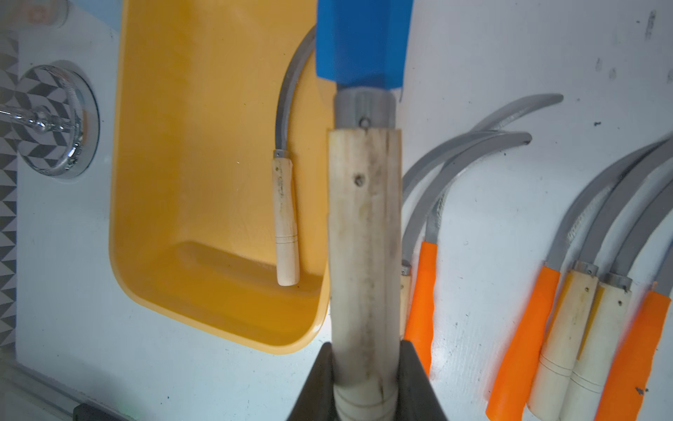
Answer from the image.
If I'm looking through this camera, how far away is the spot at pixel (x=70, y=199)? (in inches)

I'd estimate 13.9 in.

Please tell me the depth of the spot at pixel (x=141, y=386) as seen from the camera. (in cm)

About 33.9 cm from the camera.

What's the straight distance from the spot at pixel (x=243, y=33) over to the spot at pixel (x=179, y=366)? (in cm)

Somewhere around 39.7 cm.

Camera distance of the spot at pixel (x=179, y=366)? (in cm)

About 31.9 cm from the camera.

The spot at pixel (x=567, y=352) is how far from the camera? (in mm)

I'd say 192 mm.

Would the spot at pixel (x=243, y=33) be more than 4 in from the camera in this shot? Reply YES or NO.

YES

